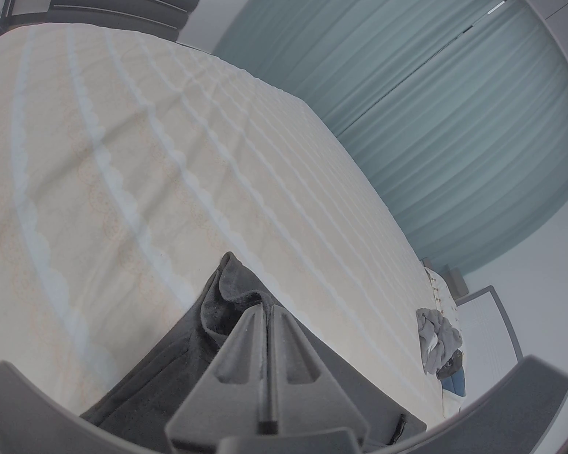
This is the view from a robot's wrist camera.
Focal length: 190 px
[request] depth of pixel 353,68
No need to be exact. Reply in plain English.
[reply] Maybe 112 cm.
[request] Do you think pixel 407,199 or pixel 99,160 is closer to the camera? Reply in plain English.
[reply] Pretty sure it's pixel 99,160.
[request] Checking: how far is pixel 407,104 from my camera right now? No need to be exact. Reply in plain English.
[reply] That's 108 cm.
